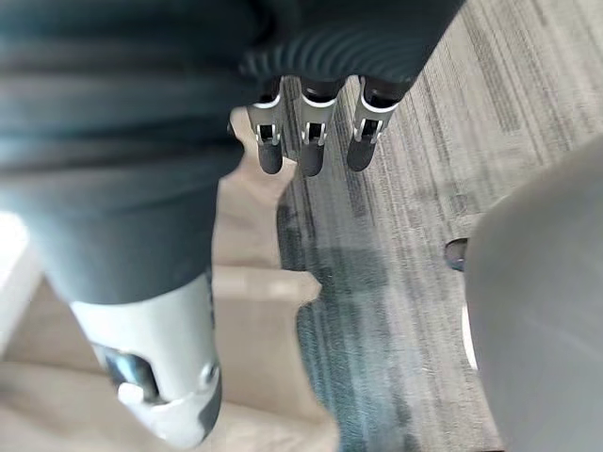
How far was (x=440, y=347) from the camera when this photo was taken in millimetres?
501

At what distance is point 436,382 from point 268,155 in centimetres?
51.2

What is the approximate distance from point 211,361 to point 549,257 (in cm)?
14.2

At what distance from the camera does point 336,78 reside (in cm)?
6.9

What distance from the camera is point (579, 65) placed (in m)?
0.49

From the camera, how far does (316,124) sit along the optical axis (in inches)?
6.24

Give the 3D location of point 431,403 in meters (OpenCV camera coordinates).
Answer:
(0.239, 0.287, 0.488)

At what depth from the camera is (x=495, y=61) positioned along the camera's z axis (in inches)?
22.08

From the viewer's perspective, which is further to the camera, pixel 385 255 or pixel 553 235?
pixel 385 255

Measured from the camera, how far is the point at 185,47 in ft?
0.14

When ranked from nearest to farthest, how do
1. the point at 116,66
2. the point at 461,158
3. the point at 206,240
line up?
1. the point at 116,66
2. the point at 206,240
3. the point at 461,158

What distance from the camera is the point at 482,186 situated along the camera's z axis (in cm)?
52.3

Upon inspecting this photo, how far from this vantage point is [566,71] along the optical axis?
1.647ft

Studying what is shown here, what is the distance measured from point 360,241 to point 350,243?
2.2cm

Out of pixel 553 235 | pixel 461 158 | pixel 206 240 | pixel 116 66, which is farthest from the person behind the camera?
pixel 461 158

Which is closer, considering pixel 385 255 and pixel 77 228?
pixel 77 228

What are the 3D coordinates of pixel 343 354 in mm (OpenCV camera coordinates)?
(100, 233, 563)

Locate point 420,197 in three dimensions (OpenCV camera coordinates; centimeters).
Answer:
(25.4, -7.9, 56.7)

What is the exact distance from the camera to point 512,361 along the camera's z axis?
5.21 inches

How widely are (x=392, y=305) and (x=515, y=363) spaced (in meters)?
0.43

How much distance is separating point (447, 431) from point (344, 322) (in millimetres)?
239

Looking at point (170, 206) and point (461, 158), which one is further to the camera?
point (461, 158)

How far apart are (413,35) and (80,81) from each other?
0.07 metres
